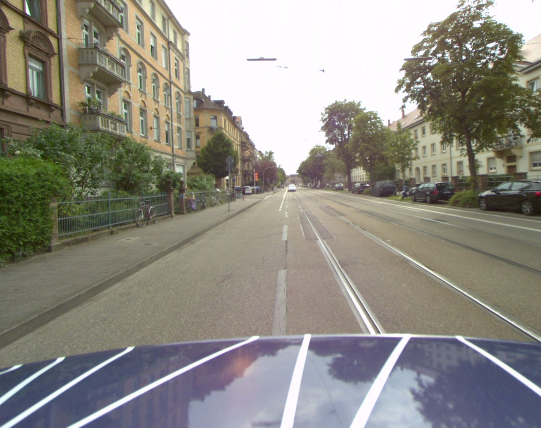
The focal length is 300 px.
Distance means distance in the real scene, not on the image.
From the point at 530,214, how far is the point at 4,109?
21.9 m

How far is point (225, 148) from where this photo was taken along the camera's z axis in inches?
1541

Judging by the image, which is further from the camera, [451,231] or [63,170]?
[63,170]

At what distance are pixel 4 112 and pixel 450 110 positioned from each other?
20295 millimetres

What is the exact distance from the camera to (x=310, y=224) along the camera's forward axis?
1236 cm

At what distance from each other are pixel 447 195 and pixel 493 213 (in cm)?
559

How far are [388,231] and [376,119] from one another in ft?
99.5

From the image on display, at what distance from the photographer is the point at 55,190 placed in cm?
780

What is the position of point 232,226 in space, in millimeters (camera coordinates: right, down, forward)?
(-1558, 497, 13582)

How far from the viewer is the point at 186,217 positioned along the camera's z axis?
1628 cm

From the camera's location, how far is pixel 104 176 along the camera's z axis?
1157cm

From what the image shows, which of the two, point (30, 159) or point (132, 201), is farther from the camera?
point (132, 201)

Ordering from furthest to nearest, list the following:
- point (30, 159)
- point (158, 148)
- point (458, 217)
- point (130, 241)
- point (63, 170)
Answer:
point (158, 148) > point (458, 217) > point (130, 241) > point (63, 170) > point (30, 159)

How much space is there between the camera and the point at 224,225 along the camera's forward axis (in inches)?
568

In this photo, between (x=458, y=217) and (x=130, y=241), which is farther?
(x=458, y=217)

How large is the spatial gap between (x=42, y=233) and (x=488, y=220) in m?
13.8

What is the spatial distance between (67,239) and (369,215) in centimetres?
1097

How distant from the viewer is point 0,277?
21.3 ft

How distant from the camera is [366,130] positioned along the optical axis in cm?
3498

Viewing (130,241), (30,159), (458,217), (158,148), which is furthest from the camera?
(158,148)

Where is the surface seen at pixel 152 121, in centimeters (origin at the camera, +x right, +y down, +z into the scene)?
(-1007, -820, 2689)

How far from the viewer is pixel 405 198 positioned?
922 inches

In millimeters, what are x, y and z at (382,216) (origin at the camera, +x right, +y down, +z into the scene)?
(5096, 114, 12669)
